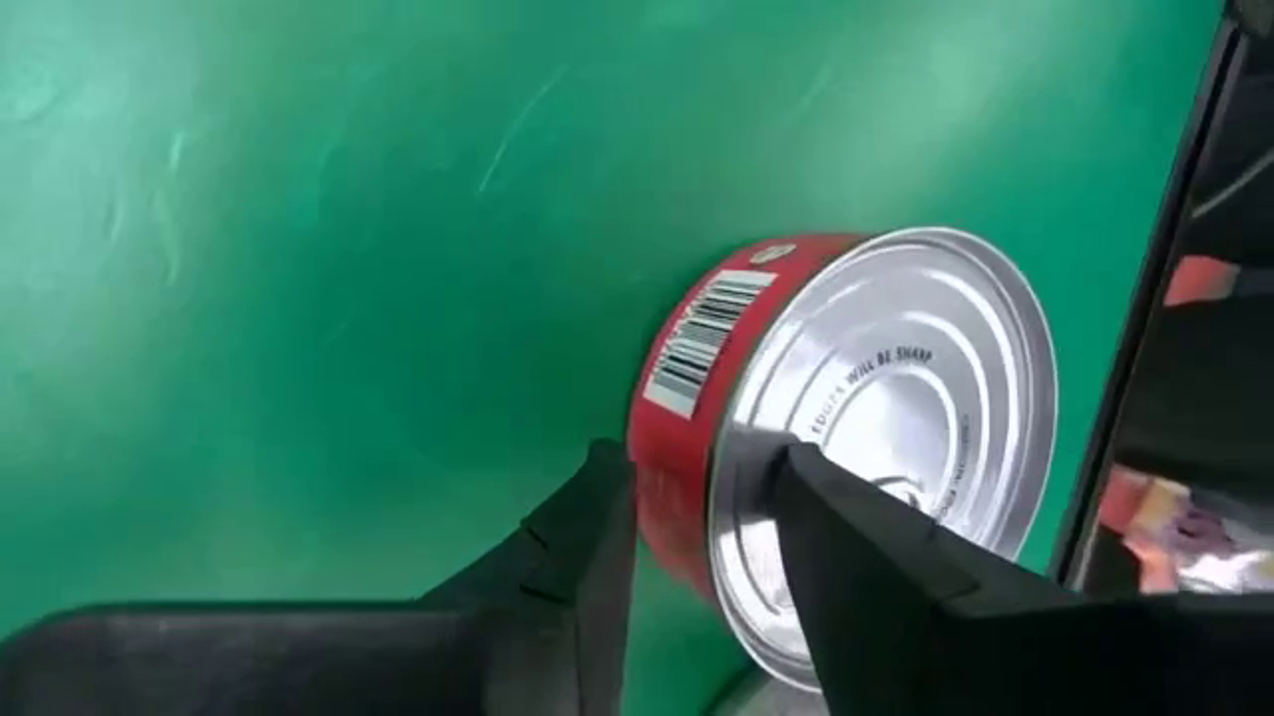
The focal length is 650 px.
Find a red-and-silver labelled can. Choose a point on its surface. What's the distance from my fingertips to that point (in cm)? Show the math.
Where the fingertips would meet: pixel (702, 477), depth ≈ 11.0 cm
Red-and-silver labelled can: pixel (856, 345), depth ≈ 10.2 cm
Forward = object depth - fingertip depth = 10.2 - 11.0 = -0.8 cm
Right of the fingertips ≈ 2.4 cm
Down from the fingertips ≈ -2.2 cm
Straight-line distance = √(forward² + right² + down²) = √((-0.8)² + 2.4² + (-2.2)²) = 3.4 cm
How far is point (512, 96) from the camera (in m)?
0.10
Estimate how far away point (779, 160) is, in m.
0.13
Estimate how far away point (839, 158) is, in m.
0.14
